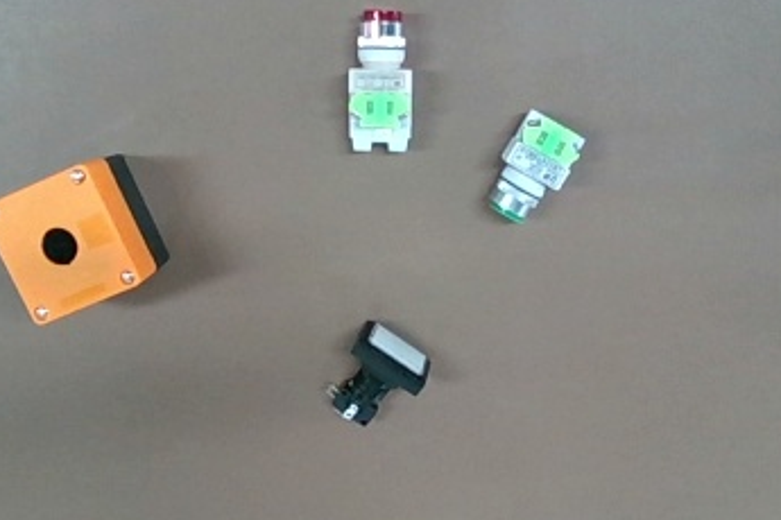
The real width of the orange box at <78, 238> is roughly 8.8 centimetres.
